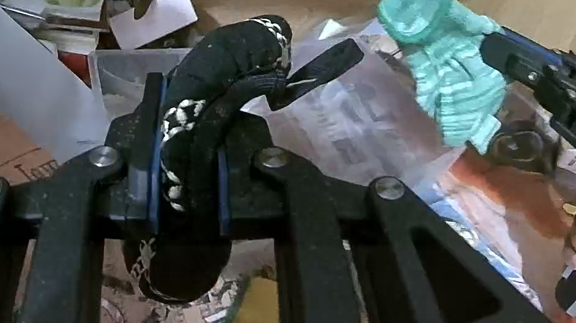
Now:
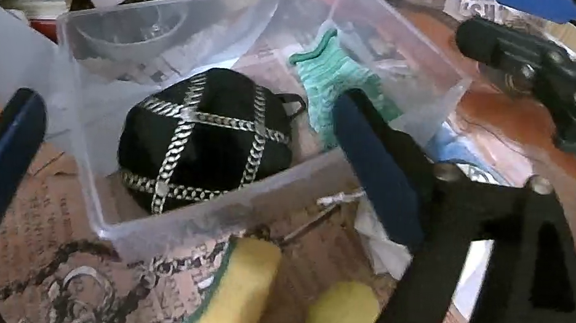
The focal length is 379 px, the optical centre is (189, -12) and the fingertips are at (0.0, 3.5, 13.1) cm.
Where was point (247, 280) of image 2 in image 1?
[257, 315]
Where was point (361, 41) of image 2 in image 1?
[361, 101]
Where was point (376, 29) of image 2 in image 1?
[375, 91]
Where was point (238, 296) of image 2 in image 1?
out of view
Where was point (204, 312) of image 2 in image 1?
out of view
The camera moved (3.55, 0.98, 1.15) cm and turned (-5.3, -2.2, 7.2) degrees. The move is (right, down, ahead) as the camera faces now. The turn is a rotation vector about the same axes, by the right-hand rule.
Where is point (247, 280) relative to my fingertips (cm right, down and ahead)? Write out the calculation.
Match in image 1: (257, 315)
Lens distortion: too large to triangulate
Depth ~ 14.4 cm
Right of the camera ~ 2.9 cm
Down from the camera ~ 14.4 cm
Offset = (right, down, depth) - fingertips = (2.9, 14.4, 14.4) - (0.0, 3.5, 13.1) = (2.9, 10.9, 1.3) cm
Between the fingers? no
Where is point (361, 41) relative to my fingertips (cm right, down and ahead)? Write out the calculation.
Match in image 1: (361, 101)
Lens distortion: too large to triangulate
Depth ~ 31.8 cm
Right of the camera ~ 15.7 cm
Down from the camera ~ 4.8 cm
Offset = (right, down, depth) - fingertips = (15.7, 4.8, 31.8) - (0.0, 3.5, 13.1) = (15.7, 1.3, 18.7) cm
Between the fingers? no
